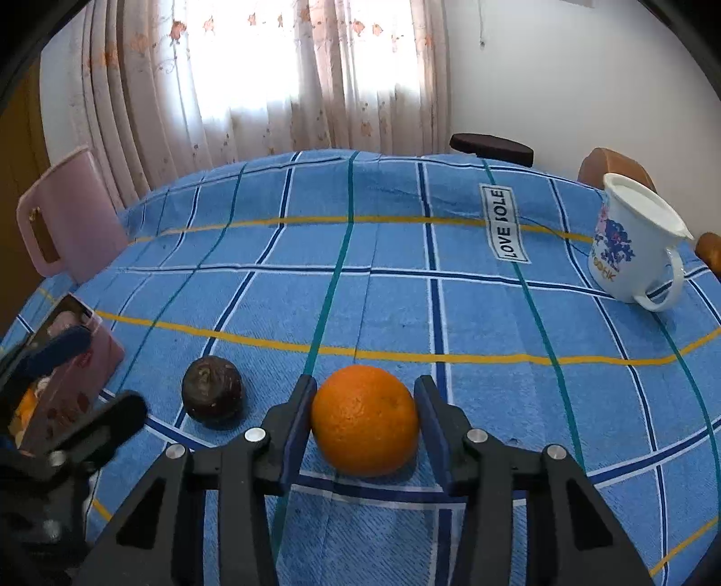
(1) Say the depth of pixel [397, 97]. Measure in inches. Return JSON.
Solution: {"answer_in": 57}
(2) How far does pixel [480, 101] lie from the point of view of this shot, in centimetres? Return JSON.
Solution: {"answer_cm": 161}
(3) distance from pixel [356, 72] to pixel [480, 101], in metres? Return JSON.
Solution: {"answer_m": 1.18}
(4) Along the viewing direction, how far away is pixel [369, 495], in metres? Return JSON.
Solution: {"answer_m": 0.10}
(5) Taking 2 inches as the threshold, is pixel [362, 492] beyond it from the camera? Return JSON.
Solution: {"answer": true}
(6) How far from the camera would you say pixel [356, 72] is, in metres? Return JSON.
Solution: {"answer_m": 1.09}
